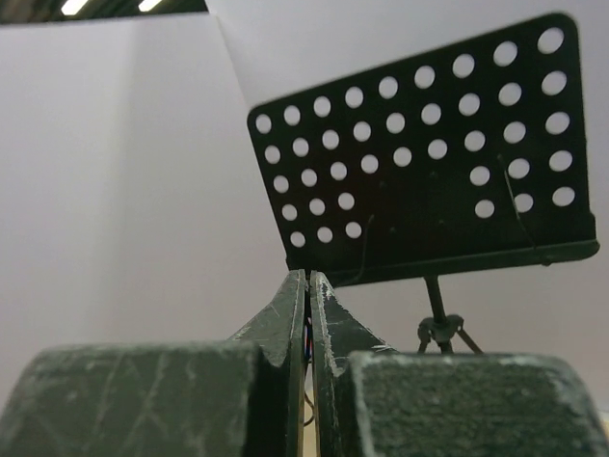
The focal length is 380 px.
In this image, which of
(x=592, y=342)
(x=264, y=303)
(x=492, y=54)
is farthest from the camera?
(x=264, y=303)

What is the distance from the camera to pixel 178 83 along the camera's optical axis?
0.791 metres

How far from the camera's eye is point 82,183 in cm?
65.6

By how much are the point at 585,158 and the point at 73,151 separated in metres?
0.745

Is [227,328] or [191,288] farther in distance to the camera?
[227,328]

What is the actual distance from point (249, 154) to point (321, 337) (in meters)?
0.878

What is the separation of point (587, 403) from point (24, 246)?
0.729 m

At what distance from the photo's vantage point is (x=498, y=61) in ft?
1.335

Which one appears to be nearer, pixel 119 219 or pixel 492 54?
pixel 492 54

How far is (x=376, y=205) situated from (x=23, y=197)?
1.785 ft

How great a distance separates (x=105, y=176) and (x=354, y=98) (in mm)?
475

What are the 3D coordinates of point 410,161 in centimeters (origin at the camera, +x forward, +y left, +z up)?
(47.5, -13.3, 8.4)

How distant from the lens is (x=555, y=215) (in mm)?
439

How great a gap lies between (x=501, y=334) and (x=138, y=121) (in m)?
0.835

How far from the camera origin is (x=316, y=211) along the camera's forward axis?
538 mm

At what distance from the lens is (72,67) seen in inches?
25.59

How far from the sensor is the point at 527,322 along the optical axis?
717 mm

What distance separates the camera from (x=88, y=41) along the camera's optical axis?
668 mm

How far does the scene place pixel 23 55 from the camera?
0.602m

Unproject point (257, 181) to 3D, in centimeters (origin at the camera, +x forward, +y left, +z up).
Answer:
(94.5, 11.5, 11.5)

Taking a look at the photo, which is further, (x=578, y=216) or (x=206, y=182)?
(x=206, y=182)

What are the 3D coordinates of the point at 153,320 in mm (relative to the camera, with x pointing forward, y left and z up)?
(737, 293, -179)

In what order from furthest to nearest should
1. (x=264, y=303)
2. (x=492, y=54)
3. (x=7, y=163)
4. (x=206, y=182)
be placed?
(x=264, y=303) > (x=206, y=182) > (x=7, y=163) > (x=492, y=54)
